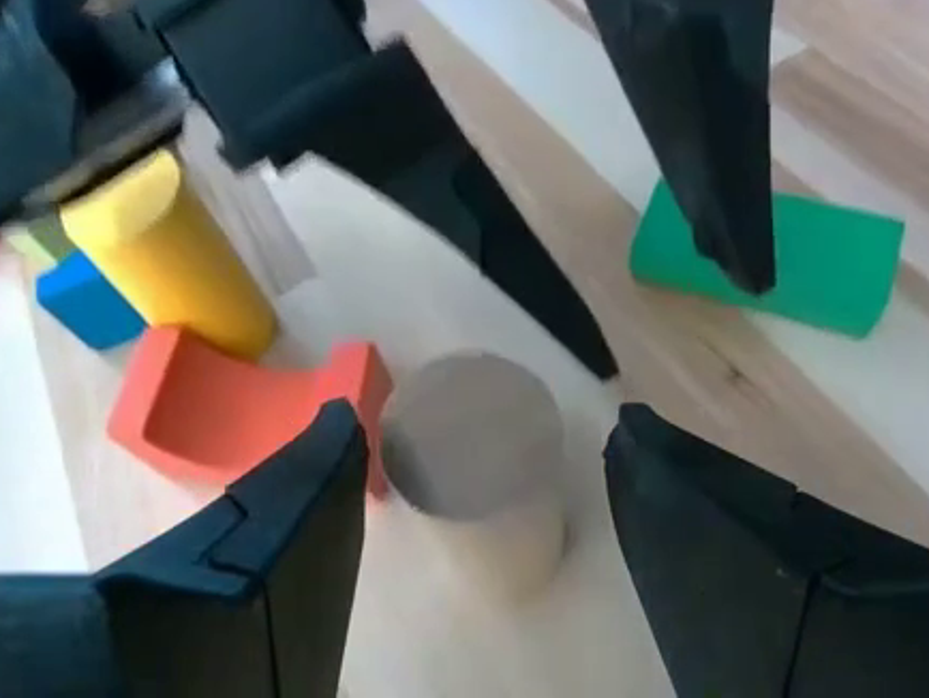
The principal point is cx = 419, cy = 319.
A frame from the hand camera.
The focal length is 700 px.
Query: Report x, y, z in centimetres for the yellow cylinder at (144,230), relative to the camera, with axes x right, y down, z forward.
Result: (-5.9, -1.9, 14.9)
